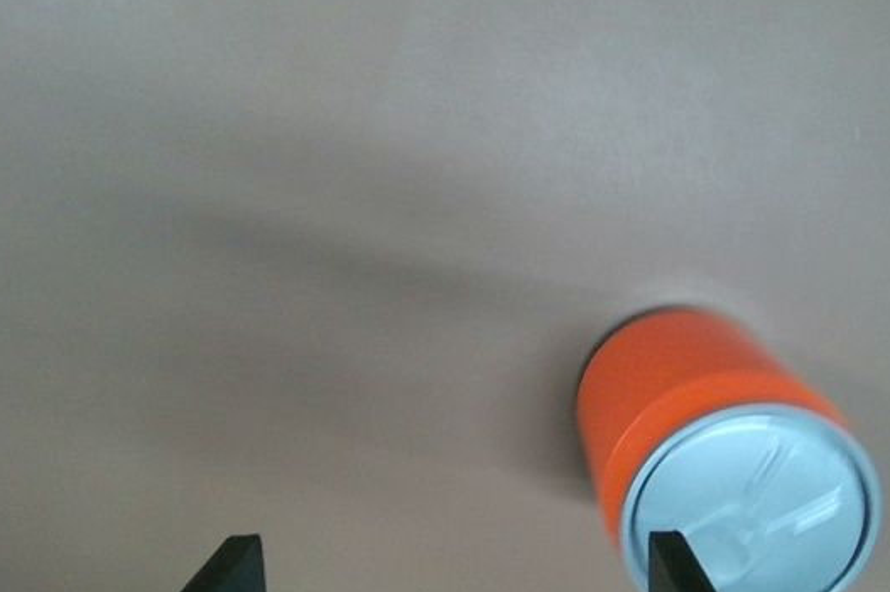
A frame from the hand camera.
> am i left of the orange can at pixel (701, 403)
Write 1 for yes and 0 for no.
1
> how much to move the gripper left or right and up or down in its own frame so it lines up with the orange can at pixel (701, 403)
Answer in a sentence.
The in-plane displacement from the gripper axis to the orange can at pixel (701, 403) amounts to 0.143 m right and 0.034 m down.
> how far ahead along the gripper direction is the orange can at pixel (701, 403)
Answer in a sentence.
Depth-wise, along the approach, the orange can at pixel (701, 403) lies in front of the fingers by 0.254 m.
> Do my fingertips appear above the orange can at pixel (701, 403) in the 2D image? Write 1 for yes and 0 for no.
0.
